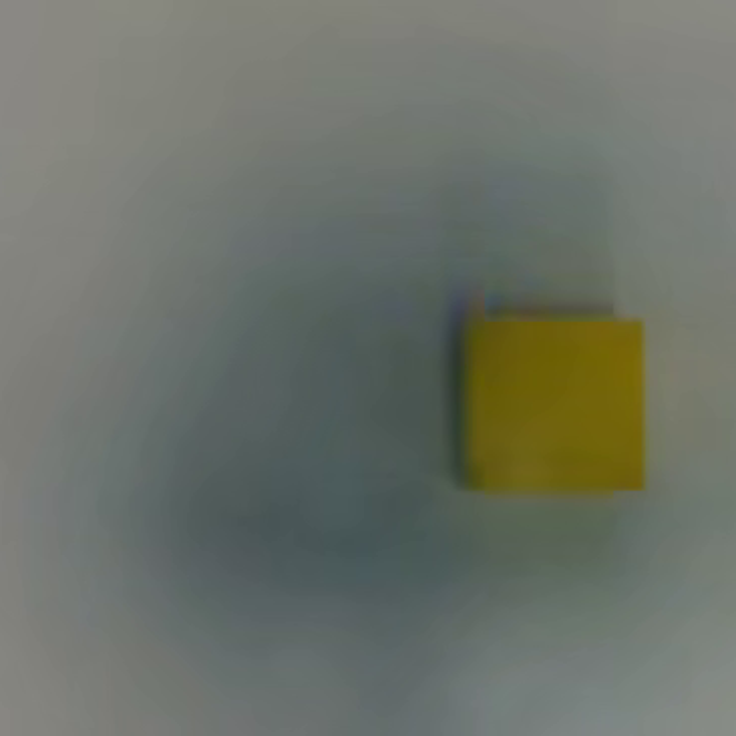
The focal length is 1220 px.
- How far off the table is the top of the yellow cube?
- The top of the yellow cube is 3.5 centimetres above the table.
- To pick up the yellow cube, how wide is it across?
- A grasp on the yellow cube requires a jaw opening of about 4.2 centimetres.
